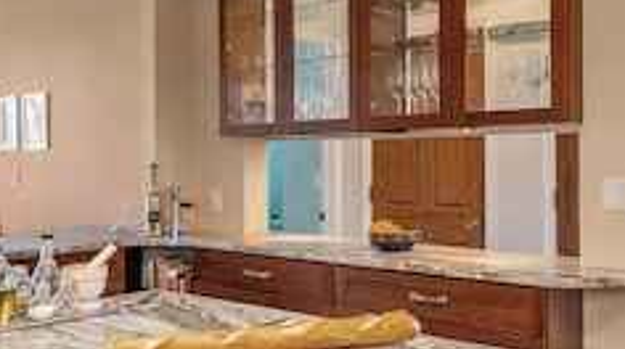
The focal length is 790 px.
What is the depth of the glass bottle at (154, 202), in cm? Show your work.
Endpoints: (154, 162), (154, 235)
Actual size ~ 37.0 cm
Size in the image = 235 - 162 = 73 px
Distance = focal length * actual size / size in the image = 790 * 37.0 / 73 = 400.4 cm
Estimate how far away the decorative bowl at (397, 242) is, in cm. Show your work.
Endpoints: (369, 242), (420, 240)
Actual size ~ 20.3 cm
Size in the image = sqrt((420 - 369)**2 + (242 - 240)**2) = 51 px
Distance = focal length * actual size / size in the image = 790 * 20.3 / 51 = 314.5 cm
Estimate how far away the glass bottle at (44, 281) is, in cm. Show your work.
Endpoints: (45, 234), (44, 318)
Actual size ~ 20.0 cm
Size in the image = sqrt((45 - 44)**2 + (318 - 234)**2) = 84 px
Distance = focal length * actual size / size in the image = 790 * 20.0 / 84 = 188.1 cm
